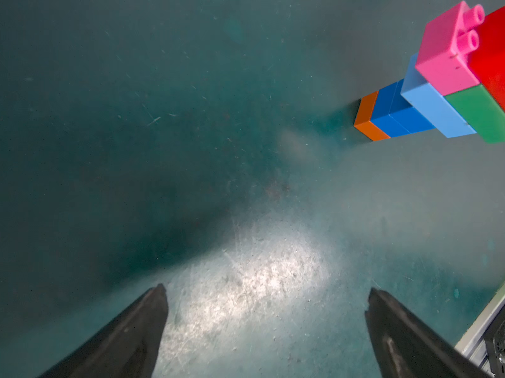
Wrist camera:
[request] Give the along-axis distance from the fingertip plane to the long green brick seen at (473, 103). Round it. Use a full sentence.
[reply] Counting only the direction the gripper points, the long green brick seen at (473, 103) is ahead of the jaw tips by 0.07m.
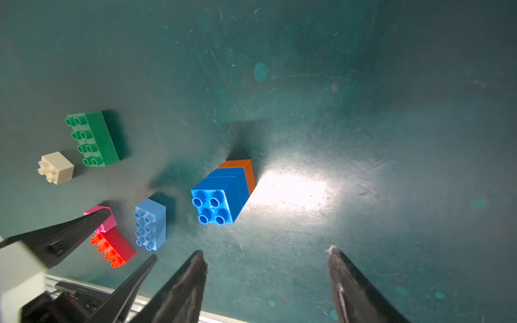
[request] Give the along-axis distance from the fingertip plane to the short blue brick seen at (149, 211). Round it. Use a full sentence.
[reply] Counting only the direction the gripper points, the short blue brick seen at (149, 211) is ahead of the jaw tips by 0.13m.
